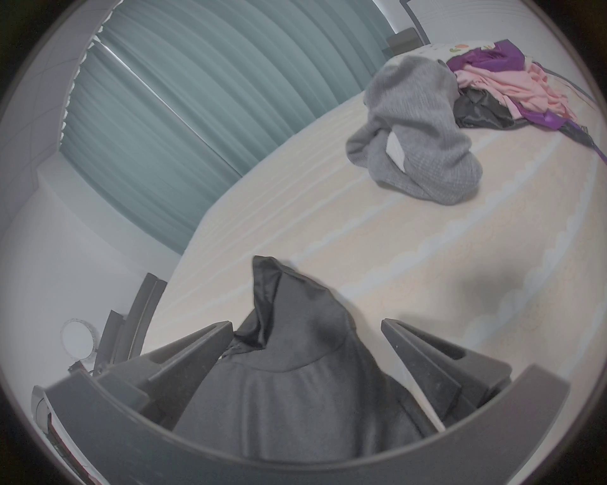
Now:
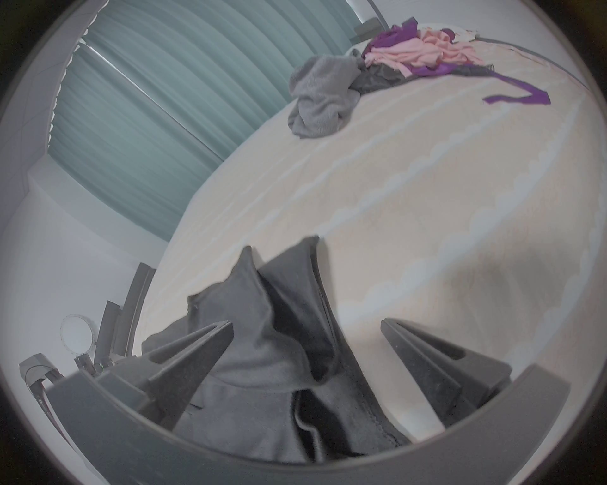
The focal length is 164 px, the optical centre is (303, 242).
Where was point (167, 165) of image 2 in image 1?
[180, 176]
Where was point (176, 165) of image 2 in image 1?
[190, 176]
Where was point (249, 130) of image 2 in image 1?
[272, 144]
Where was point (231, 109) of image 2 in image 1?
[253, 120]
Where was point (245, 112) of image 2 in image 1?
[268, 124]
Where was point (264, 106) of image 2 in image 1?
[289, 120]
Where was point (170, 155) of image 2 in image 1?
[185, 165]
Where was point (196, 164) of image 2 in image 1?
[212, 177]
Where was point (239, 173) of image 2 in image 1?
[265, 210]
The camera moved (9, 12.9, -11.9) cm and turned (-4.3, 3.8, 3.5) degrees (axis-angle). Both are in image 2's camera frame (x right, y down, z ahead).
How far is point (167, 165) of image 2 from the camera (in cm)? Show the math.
Same point in image 1: (180, 176)
Lens distortion: too large to triangulate
Depth ~ 128.9 cm
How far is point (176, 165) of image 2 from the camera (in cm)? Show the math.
Same point in image 1: (190, 176)
Lens distortion: too large to triangulate
Depth ~ 131.3 cm
